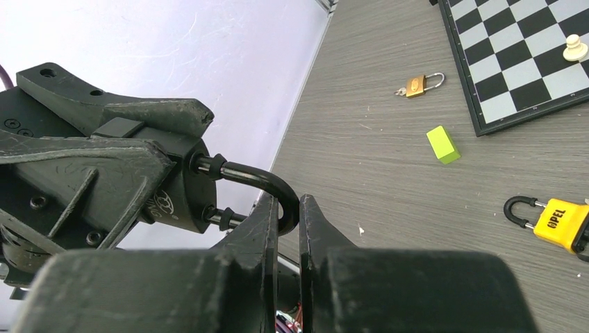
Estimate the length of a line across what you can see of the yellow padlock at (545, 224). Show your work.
True span ≈ 4.4 cm
Edge pixels: (543, 239), (551, 199)
Span in the image = √((551 - 543)² + (239 - 199)²) = 41 px
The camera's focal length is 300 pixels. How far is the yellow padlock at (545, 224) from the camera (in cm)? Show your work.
Distance = focal length · true span / span in the image = 300 · 4.4 / 41 = 32.2 cm
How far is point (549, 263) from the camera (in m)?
0.316
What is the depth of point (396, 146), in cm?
51.4
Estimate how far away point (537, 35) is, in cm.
39.3
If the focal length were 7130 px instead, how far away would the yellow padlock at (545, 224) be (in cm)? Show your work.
Distance = focal length · true span / span in the image = 7130 · 4.4 / 41 = 765.2 cm
